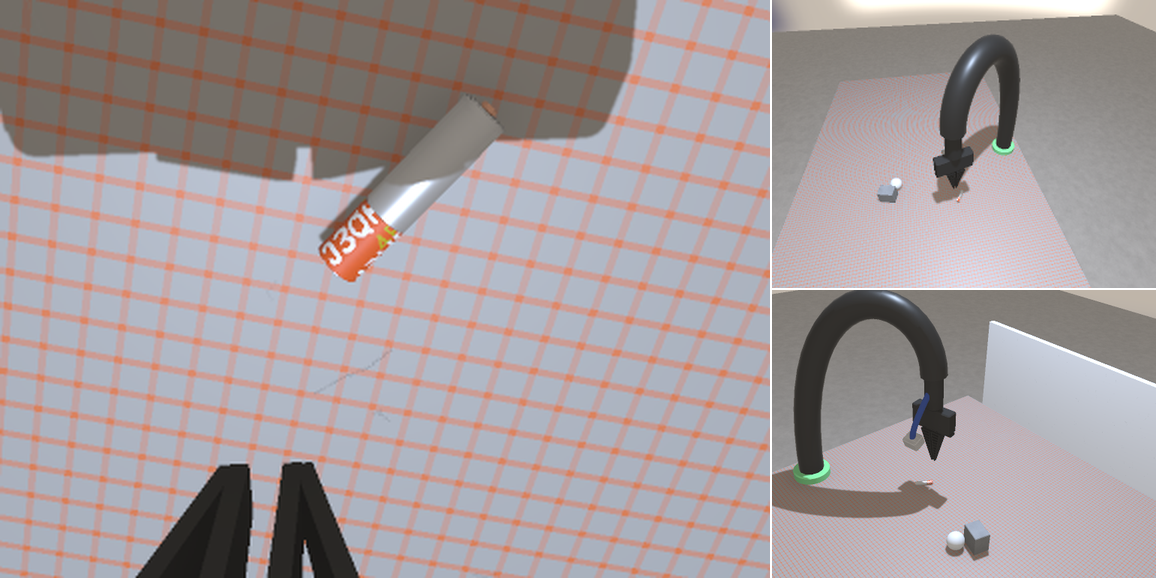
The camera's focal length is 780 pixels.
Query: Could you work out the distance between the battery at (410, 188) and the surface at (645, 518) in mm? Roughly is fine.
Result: Approx. 109 mm
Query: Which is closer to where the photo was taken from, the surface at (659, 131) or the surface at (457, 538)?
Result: The surface at (659, 131)
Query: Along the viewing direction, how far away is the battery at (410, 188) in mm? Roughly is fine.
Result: Approx. 151 mm
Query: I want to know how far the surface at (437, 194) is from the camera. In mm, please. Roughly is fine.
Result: Approx. 154 mm
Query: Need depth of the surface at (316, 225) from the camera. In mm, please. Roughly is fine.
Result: Approx. 164 mm
